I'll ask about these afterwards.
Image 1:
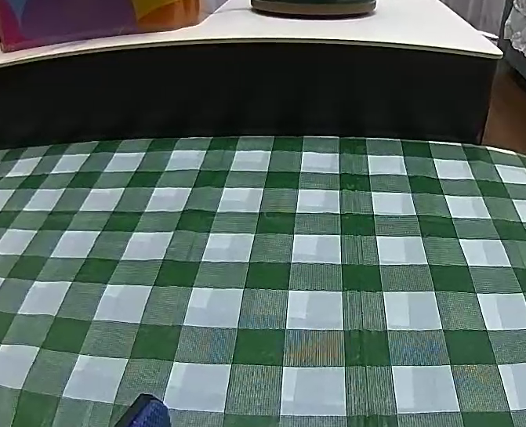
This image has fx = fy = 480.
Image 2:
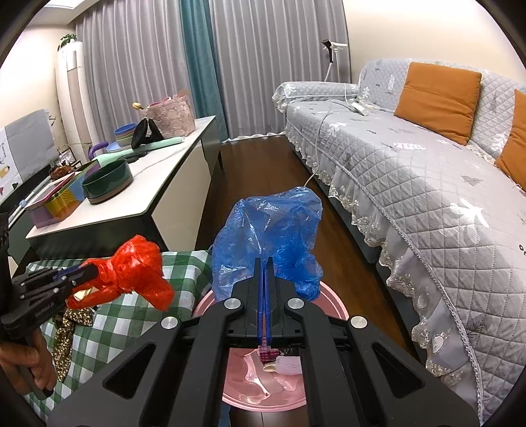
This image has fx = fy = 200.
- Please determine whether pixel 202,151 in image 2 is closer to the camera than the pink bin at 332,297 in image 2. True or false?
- False
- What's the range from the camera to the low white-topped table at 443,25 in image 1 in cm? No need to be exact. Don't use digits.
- Forty-seven centimetres
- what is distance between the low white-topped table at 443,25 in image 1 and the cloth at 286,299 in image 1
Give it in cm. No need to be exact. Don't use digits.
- Thirty-six centimetres
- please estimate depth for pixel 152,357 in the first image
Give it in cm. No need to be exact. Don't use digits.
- Twenty-six centimetres
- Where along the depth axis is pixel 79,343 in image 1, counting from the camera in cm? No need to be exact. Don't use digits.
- Twenty-seven centimetres
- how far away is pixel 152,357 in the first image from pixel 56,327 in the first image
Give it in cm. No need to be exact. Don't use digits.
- Seven centimetres
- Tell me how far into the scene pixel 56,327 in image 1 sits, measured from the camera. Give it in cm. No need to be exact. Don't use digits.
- Twenty-eight centimetres
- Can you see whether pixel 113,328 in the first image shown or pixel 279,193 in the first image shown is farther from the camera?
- Pixel 279,193 in the first image shown
